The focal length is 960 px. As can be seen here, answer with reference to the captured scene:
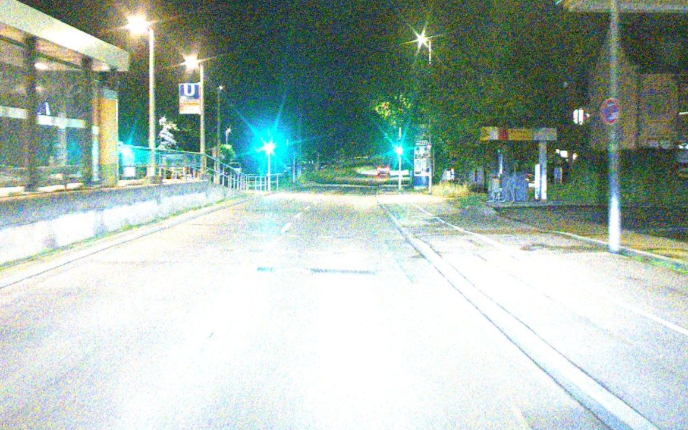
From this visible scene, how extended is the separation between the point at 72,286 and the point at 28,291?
2.34 ft

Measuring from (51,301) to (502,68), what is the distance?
25.1m

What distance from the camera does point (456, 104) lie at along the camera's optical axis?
35839mm

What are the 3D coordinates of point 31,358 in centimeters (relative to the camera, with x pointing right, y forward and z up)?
(-249, 769, -109)

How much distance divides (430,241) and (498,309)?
9.17 meters

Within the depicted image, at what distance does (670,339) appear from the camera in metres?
8.15

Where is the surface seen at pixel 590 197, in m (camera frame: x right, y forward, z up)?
(9.21, 36.03, 0.65)

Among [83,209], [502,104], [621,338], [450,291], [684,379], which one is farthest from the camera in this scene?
[502,104]

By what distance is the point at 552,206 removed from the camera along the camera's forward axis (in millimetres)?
34455

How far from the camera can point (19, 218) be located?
13828mm

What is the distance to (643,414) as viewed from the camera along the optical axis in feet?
19.3

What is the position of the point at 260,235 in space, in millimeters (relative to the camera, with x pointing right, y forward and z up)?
(-1891, 21808, -441)

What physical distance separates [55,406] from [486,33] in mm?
32032

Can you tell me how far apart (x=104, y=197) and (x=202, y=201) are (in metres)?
13.8

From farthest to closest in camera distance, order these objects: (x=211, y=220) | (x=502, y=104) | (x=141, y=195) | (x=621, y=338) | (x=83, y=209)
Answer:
(x=502, y=104), (x=211, y=220), (x=141, y=195), (x=83, y=209), (x=621, y=338)

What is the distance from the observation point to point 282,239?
67.7 ft

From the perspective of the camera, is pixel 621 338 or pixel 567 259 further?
pixel 567 259

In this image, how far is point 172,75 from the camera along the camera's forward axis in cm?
6973

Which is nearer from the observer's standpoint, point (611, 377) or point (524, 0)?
point (611, 377)

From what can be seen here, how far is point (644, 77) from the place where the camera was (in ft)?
183

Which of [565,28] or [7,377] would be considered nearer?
[7,377]

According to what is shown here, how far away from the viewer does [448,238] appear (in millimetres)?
19956

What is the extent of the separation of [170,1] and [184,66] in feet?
18.9
